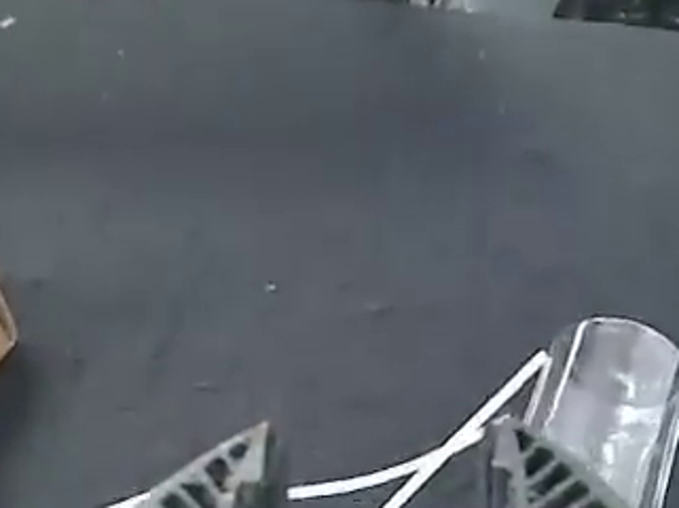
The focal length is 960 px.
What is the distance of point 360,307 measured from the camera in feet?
1.146

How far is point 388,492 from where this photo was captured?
296mm

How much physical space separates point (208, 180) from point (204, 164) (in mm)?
12

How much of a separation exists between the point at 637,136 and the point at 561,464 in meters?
0.305

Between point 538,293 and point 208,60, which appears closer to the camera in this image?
point 538,293

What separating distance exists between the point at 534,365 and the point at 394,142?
0.428 ft

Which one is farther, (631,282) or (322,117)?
(322,117)

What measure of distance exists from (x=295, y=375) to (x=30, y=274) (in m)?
0.122

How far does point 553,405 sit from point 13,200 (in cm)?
24.9

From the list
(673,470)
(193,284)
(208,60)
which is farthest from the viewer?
(208,60)

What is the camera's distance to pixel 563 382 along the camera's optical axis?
29.2 cm

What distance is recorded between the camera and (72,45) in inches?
19.24

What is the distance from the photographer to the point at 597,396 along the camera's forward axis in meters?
0.283

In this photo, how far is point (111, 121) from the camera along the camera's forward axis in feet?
1.453

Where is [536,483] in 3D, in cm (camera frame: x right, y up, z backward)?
(2.3, -2.7, -11.2)

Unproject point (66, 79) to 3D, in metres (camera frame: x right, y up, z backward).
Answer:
(-0.131, 0.083, -0.469)

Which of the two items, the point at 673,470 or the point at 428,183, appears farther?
the point at 428,183

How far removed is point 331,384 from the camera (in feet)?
1.075

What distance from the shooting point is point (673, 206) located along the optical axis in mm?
365

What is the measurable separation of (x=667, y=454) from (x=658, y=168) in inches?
5.68

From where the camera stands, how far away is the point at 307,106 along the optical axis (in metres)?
0.434

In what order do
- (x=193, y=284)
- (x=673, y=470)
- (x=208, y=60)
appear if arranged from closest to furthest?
(x=673, y=470) → (x=193, y=284) → (x=208, y=60)

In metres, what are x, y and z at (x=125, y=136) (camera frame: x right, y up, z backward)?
(-0.095, 0.052, -0.434)
